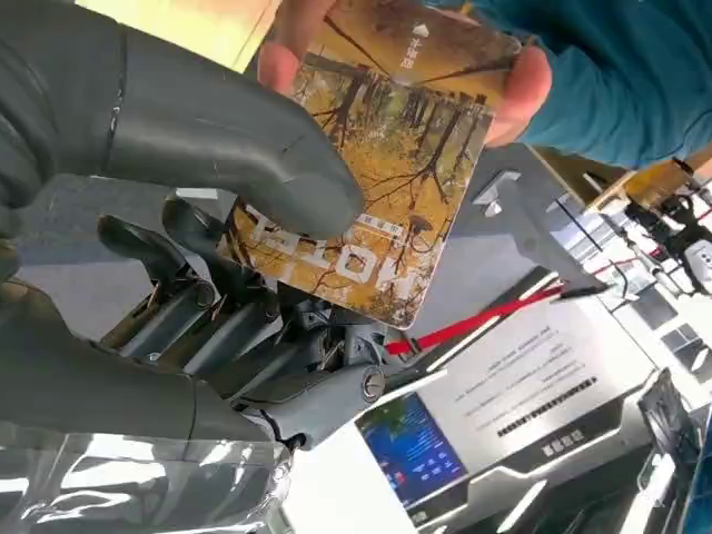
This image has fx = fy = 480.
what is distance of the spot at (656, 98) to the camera 568 millimetres
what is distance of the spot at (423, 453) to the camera 5641 millimetres
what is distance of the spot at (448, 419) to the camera 6114 millimetres
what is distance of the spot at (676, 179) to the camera 2130 millimetres
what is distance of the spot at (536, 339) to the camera 5765 millimetres
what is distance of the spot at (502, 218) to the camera 3916 millimetres
